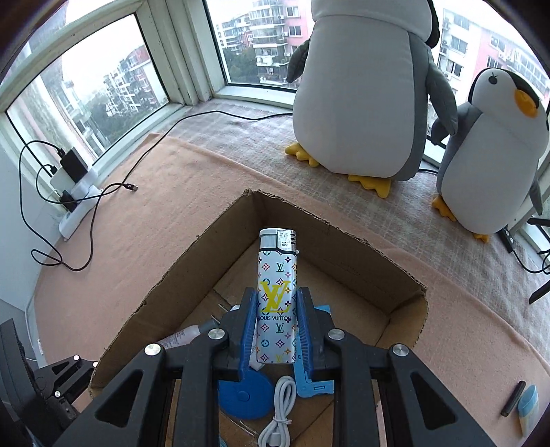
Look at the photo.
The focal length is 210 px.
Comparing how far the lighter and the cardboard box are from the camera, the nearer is the lighter.
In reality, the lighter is 2 centimeters wide.
